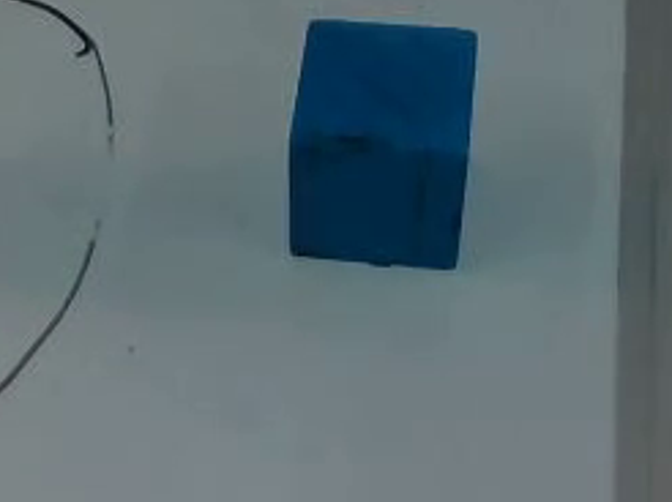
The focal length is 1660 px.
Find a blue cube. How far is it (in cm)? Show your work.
Position in the image: (383, 105)
Edges: (370, 263), (389, 27)
Size in pixels = √((389 − 370)² + (263 − 27)²) = 237 px
Physical size ≈ 6.8 cm
Depth = focal length × physical size ÷ size in pixels = 1660 × 6.8 ÷ 237 = 47.6 cm
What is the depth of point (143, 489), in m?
0.434
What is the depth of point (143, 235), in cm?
49.2
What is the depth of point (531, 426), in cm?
44.5
